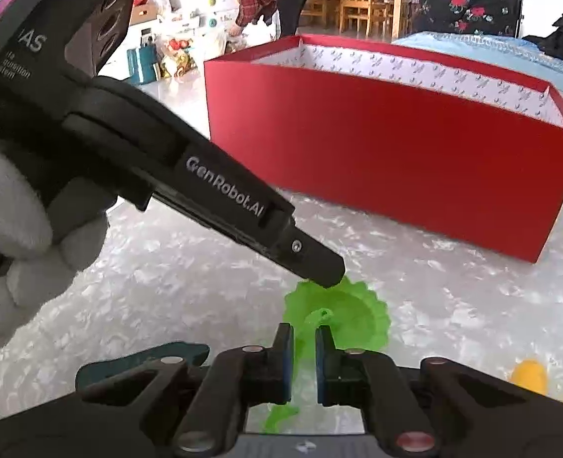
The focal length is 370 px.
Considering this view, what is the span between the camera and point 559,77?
3.037 feet

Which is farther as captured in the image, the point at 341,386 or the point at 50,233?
the point at 50,233

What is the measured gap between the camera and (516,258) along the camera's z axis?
0.813 ft

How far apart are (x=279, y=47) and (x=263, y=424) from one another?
0.375 metres

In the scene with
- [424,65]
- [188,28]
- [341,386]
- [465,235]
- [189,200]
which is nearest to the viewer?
[341,386]

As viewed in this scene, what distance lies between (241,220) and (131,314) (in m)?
0.142

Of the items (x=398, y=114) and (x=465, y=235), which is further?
(x=465, y=235)

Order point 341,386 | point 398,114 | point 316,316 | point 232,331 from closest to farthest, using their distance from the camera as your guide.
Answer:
point 341,386 → point 316,316 → point 232,331 → point 398,114

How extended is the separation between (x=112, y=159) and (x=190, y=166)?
0.079ft

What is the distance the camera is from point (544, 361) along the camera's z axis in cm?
17.4

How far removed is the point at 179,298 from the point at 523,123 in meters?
0.248

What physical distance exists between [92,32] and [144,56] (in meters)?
2.441

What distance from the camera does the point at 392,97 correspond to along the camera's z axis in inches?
9.08

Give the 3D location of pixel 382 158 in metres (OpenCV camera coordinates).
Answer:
(0.073, -0.052, 0.262)

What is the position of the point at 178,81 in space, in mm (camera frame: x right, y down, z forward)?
(-688, -976, 2265)

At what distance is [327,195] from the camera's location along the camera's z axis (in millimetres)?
308

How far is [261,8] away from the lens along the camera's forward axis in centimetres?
244.2

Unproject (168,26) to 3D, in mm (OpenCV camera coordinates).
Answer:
(-856, -1496, 2373)

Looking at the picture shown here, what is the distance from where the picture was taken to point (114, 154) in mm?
99

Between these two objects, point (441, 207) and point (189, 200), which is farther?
point (441, 207)

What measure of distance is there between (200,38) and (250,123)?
2552 millimetres

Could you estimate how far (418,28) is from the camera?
1.603 metres

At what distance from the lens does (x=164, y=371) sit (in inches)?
3.20
